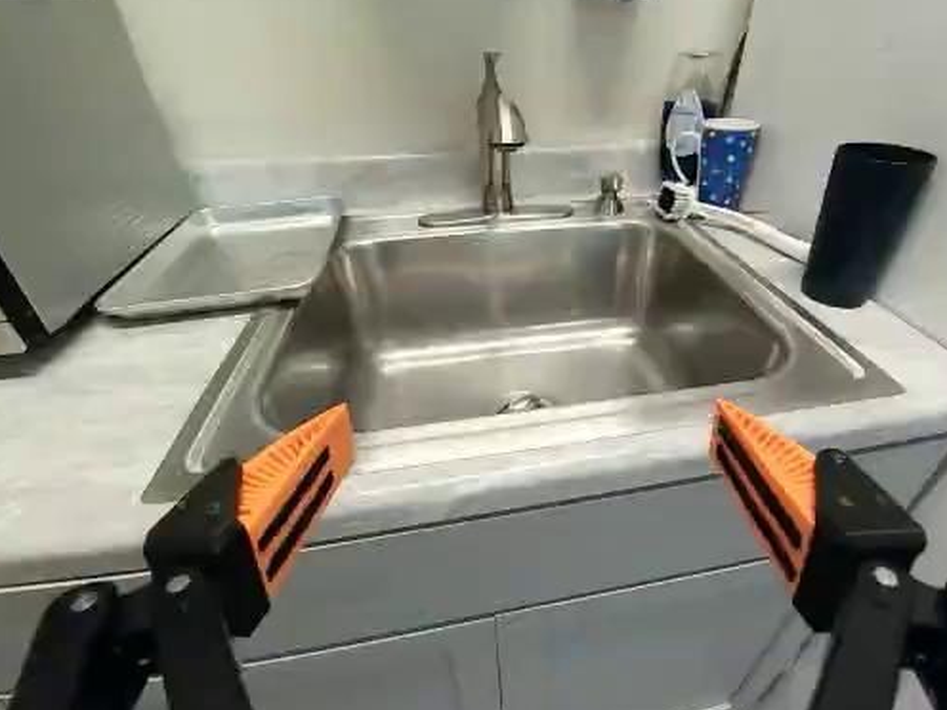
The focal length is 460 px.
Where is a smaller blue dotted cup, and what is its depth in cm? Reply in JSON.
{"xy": [732, 138], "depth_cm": 69.2}
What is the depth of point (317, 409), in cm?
51.0
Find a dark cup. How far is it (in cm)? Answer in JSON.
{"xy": [877, 182], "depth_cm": 44.8}
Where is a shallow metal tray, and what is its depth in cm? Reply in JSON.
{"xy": [262, 252], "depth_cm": 68.1}
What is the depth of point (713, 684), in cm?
73.5
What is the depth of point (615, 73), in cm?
79.1
